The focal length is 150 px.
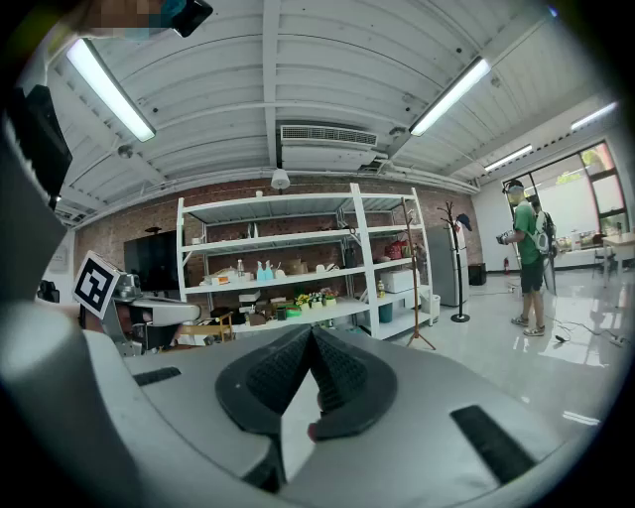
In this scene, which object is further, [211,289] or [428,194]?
[428,194]

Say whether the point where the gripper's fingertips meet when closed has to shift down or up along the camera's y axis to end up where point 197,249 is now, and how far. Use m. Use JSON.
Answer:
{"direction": "up", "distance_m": 0.093}

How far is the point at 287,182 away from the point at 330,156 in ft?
2.602

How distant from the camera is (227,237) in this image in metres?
1.894

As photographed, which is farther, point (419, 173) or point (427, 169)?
point (427, 169)

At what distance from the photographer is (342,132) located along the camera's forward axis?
4.975ft

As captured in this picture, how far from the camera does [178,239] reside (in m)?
1.229

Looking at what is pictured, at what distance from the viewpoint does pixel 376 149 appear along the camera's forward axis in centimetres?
213.0

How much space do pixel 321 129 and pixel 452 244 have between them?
259.2cm

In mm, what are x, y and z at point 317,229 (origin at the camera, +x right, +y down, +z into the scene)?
(46, -346, 2148)

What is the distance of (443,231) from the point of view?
82.76 inches

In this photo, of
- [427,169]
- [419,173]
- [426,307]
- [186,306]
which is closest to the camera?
[186,306]

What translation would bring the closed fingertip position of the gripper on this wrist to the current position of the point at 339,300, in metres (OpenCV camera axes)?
(0.346, 0.554, 1.790)

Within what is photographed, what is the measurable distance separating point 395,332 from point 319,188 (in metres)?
2.265

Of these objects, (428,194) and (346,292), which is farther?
(428,194)

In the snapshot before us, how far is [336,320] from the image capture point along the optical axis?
2.060 meters

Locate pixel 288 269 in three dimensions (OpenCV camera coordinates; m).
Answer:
(-0.351, 0.217, 2.041)

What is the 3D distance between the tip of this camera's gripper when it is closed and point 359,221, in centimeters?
162.3

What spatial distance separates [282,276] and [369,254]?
0.953 meters

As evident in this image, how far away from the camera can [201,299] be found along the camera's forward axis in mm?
1766

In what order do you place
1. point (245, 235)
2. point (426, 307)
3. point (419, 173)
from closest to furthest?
point (245, 235)
point (426, 307)
point (419, 173)

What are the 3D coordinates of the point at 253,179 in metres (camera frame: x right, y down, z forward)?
(-0.911, -1.129, 2.053)

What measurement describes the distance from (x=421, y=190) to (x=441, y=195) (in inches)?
29.19

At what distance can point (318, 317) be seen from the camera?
1.424 m

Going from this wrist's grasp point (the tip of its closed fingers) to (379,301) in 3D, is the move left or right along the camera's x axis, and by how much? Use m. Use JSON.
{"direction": "right", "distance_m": 0.759}

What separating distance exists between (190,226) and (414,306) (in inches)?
151.76

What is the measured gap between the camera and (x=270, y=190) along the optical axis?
2082 mm
